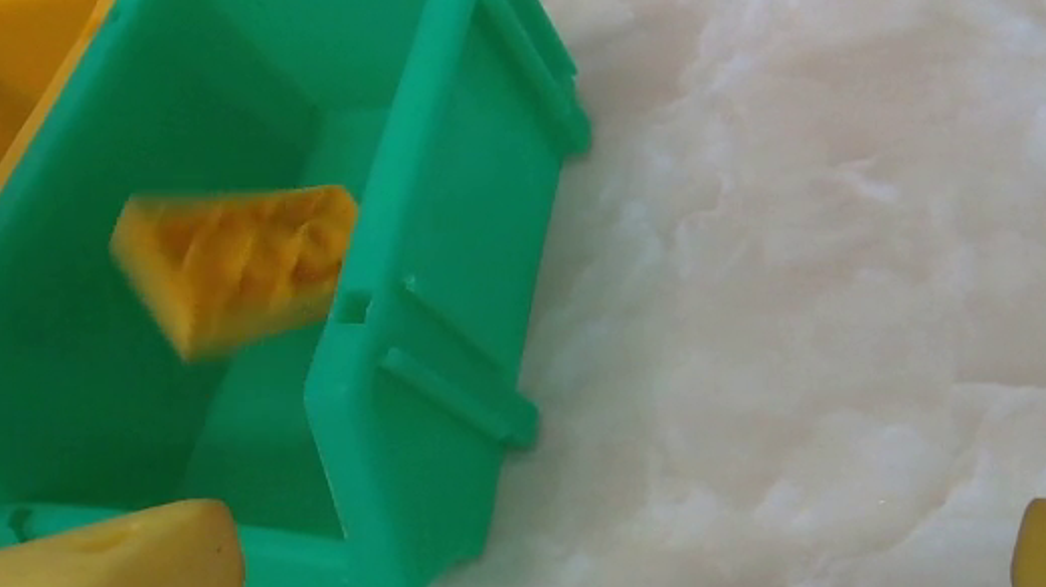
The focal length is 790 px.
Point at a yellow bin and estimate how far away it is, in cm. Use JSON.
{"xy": [41, 17], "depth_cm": 26.1}
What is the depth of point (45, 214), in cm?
19.3
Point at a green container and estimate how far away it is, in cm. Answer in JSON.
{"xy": [357, 41], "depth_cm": 24.8}
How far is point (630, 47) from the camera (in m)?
0.26
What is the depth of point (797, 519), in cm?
17.3
